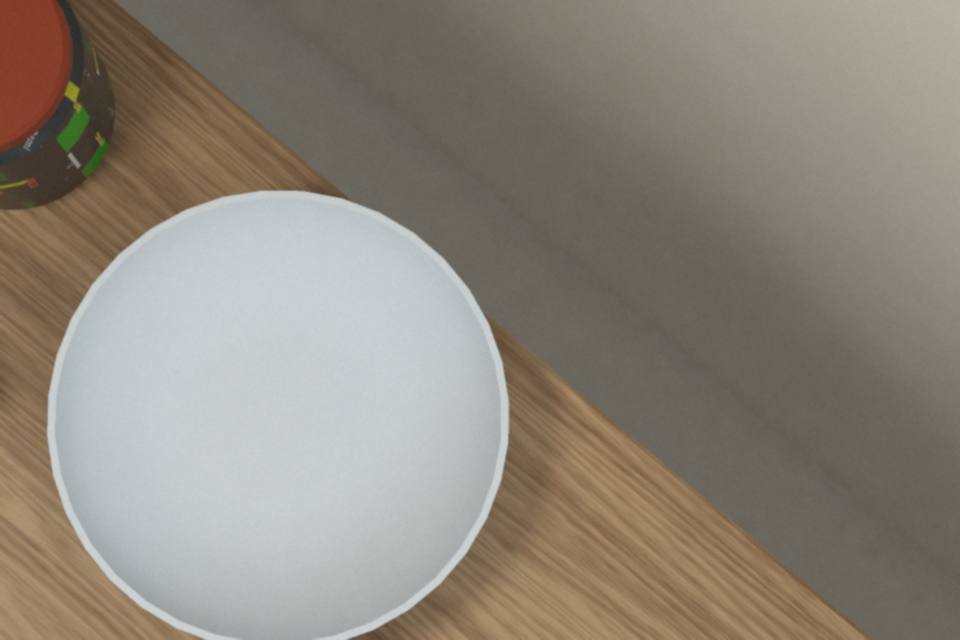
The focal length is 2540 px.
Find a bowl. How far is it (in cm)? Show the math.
Position in the image: (278, 419)
Endpoints: (48, 415), (507, 415)
Span in the image = 507 - 48 = 459 px
Physical span: about 18.6 cm
Distance = focal length * physical span / span in the image = 2540 * 18.6 / 459 = 102.9 cm
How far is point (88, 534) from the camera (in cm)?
102.8
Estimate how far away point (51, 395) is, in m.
1.032
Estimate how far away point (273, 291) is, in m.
1.078
